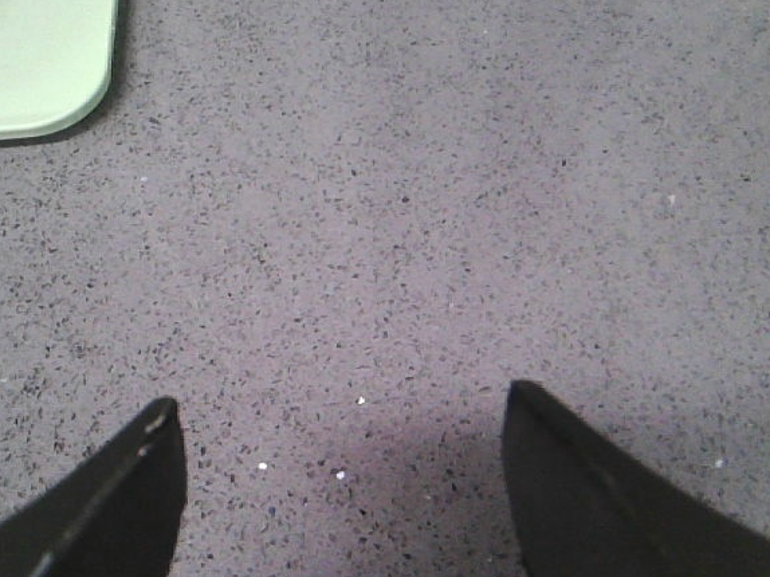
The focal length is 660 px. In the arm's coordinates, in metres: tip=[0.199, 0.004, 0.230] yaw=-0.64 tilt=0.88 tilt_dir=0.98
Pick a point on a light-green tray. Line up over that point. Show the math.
Light-green tray: pixel (11, 26)
Where the gripper would land: (379, 536)
Gap right in the picture ≈ -0.177 m
Gap up in the picture ≈ 0.248 m
Picture right, in the arm's axes = (cos(yaw), sin(yaw)) = (cos(-0.64), sin(-0.64)) = (0.802, -0.597)
Picture up, in the arm's axes = (-sin(yaw), cos(yaw)) = (0.597, 0.802)
Move = gap right · picture right + gap up · picture up = -0.177 · (0.802, -0.597) + 0.248 · (0.597, 0.802) = (0.006, 0.305) m
Target = tip + move = (0.199, 0.004) + (0.006, 0.305) = (0.205, 0.309) m
Distance to move = √(0.006² + 0.305²) = 0.305 m
Lined up already (within 0.02 m)? 0.305 ≥ 0.02, so no
